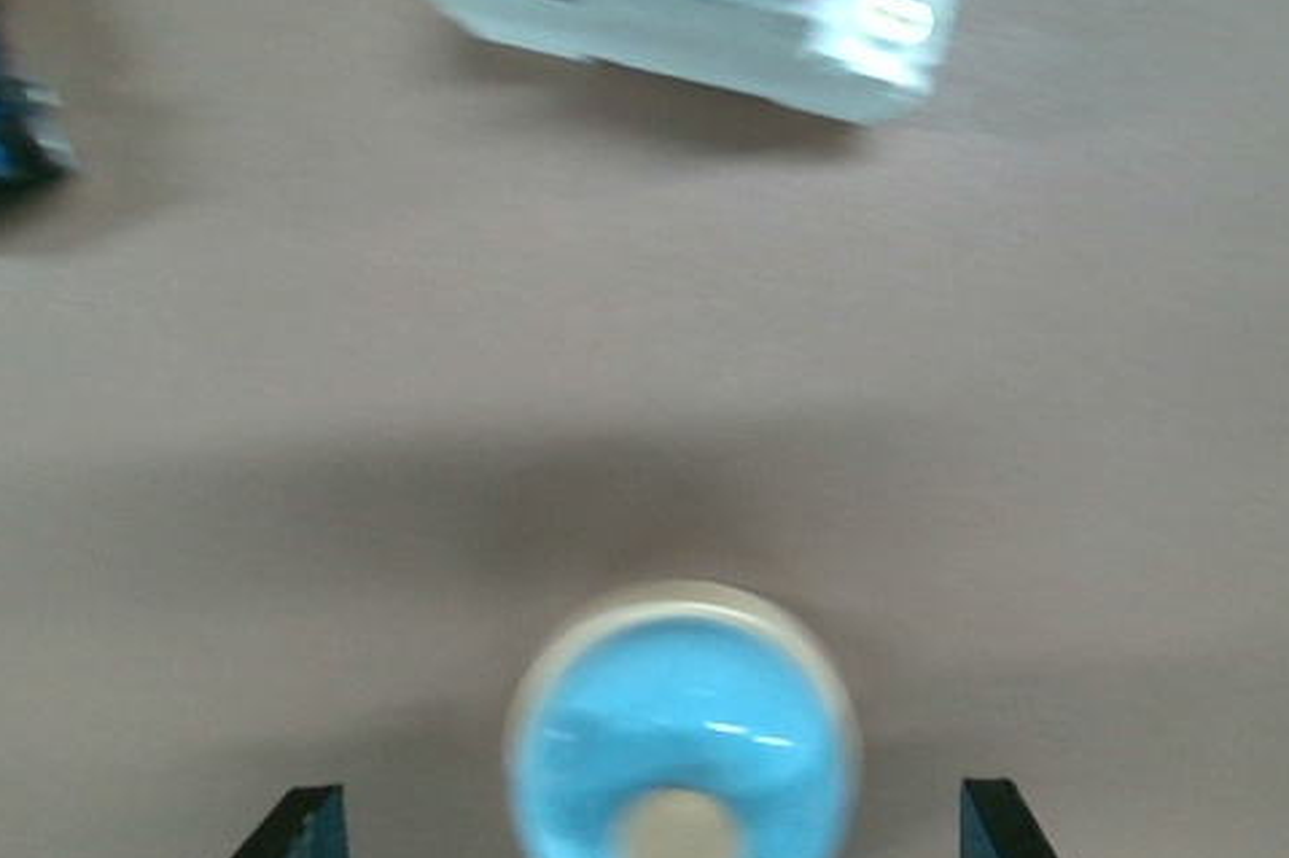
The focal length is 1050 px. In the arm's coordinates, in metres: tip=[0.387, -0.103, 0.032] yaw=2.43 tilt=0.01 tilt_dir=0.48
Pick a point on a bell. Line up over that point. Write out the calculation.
Bell: at (679, 789)
Spot straight below the gripper: (653, 800)
Offset right in the picture ≈ 0.004 m
Offset up in the picture ≈ 0.001 m
Picture right, in the arm's axes = (cos(yaw), sin(yaw)) = (cos(2.43), sin(2.43)) = (-0.757, 0.653)
Picture up, in the arm's axes = (-sin(yaw), cos(yaw)) = (-0.653, -0.757)
Move = offset right * picture right + offset up * picture up = 0.004 * (-0.757, 0.653) + 0.001 * (-0.653, -0.757) = (-0.004, 0.002) m
Target = tip + move = (0.387, -0.103) + (-0.004, 0.002) = (0.383, -0.101) m
Distance to move = sqrt((-0.004)^2 + 0.002^2) = 0.004 m
Lined up to begin with (within 0.02 m)? 0.004 < 0.02, so yes
